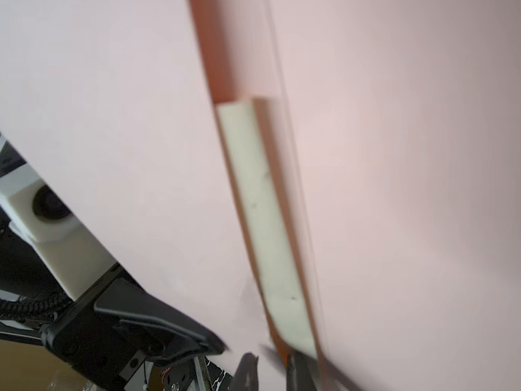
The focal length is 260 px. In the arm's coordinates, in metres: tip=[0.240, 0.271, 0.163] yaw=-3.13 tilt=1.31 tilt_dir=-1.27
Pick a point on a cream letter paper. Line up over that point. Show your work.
Cream letter paper: pixel (265, 222)
Where the gripper would land: (274, 364)
Gap right in the picture ~ 0.040 m (measured in the arm's xy plane; from this camera angle, the point appears left of the landing spot)
Gap up in the picture ~ 0.015 m
Picture right, in the arm's axes = (cos(yaw), sin(yaw)) = (cos(-3.13), sin(-3.13)) = (-1.000, -0.012)
Picture up, in the arm's axes = (-sin(yaw), cos(yaw)) = (0.012, -1.000)
Move = gap right * picture right + gap up * picture up = 0.040 * (-1.000, -0.012) + 0.015 * (0.012, -1.000) = (-0.040, -0.015) m
Target = tip + move = (0.240, 0.271) + (-0.040, -0.015) = (0.200, 0.256) m
Length of the move = sqrt((-0.040)**2 + (-0.015)**2) = 0.043 m
Already lined up (within 0.02 m)? 0.043 >= 0.02, so no
